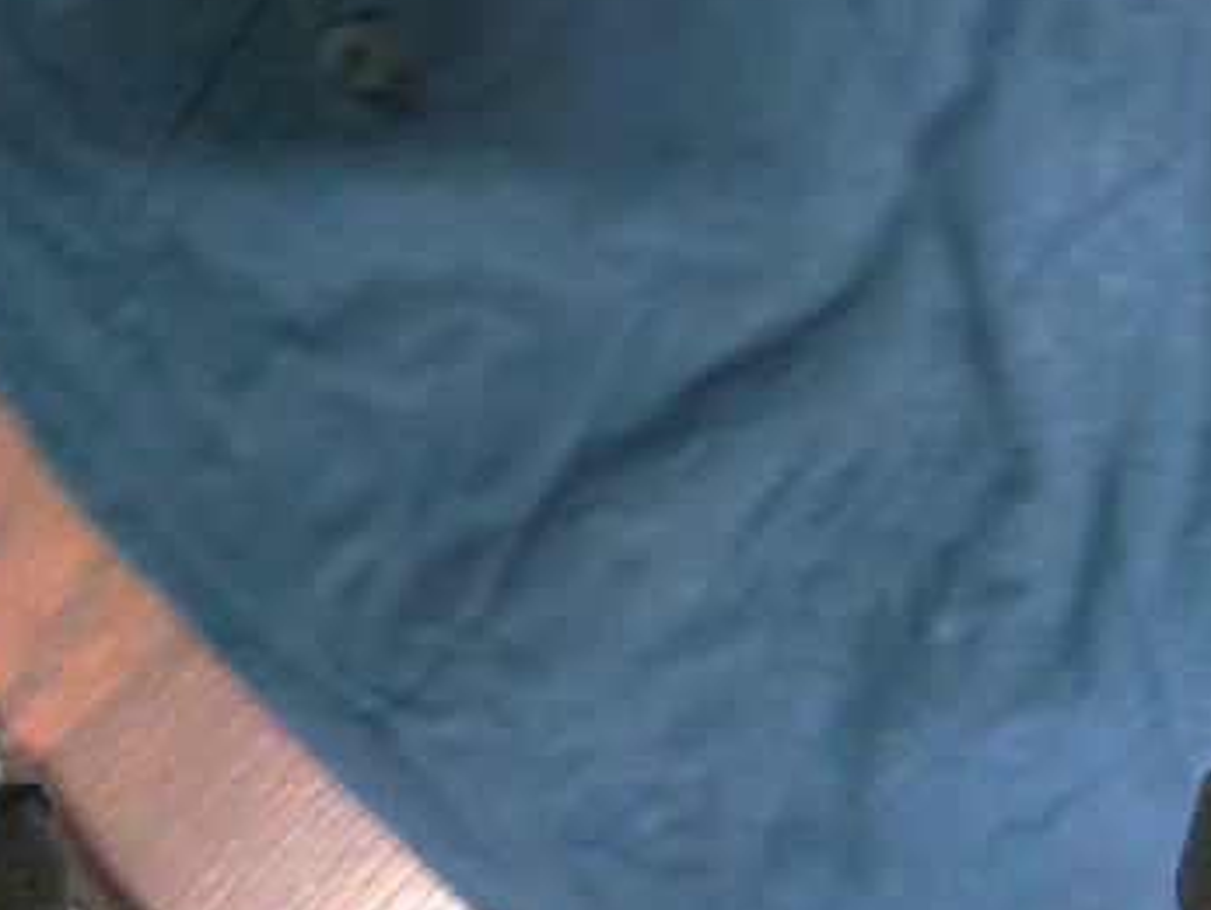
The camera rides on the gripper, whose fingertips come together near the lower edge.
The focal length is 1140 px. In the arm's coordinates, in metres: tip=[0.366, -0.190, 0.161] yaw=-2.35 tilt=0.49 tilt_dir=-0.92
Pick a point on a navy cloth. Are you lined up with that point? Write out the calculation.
Navy cloth: at (953, 386)
Where the gripper would land: (562, 654)
Offset right in the image ≈ 0.085 m
Offset up in the image ≈ 0.059 m
Image right, in the arm's axes = (cos(yaw), sin(yaw)) = (cos(-2.35), sin(-2.35)) = (-0.703, -0.711)
Image up, in the arm's axes = (-sin(yaw), cos(yaw)) = (0.711, -0.703)
Move = offset right × image right + offset up × image up = 0.085 × (-0.703, -0.711) + 0.059 × (0.711, -0.703) = (-0.018, -0.102) m
Target = tip + move = (0.366, -0.190) + (-0.018, -0.102) = (0.348, -0.292) m
Distance to move = √((-0.018)² + (-0.102)²) = 0.104 m
Lined up (within 0.02 m)? 0.104 ≥ 0.02, so no
